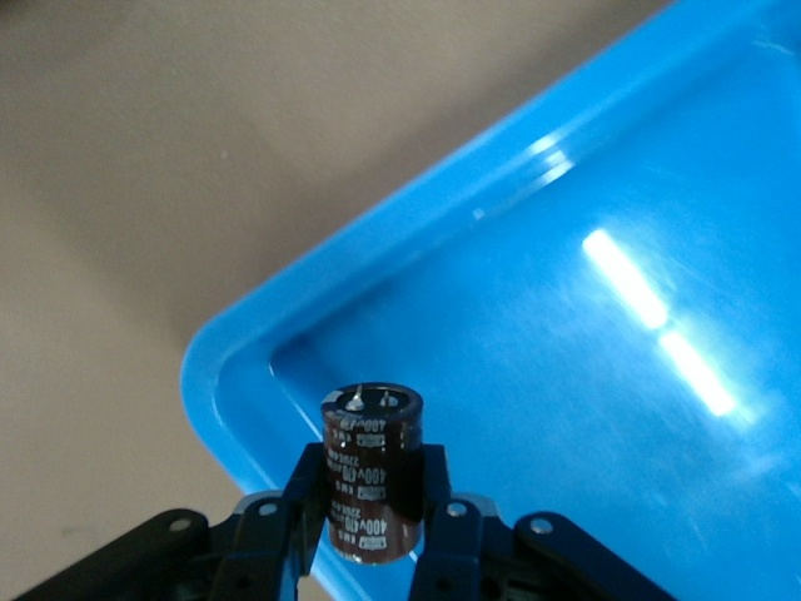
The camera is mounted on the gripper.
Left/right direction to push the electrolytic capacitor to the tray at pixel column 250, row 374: left.
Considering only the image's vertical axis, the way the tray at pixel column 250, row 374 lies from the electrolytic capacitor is up.
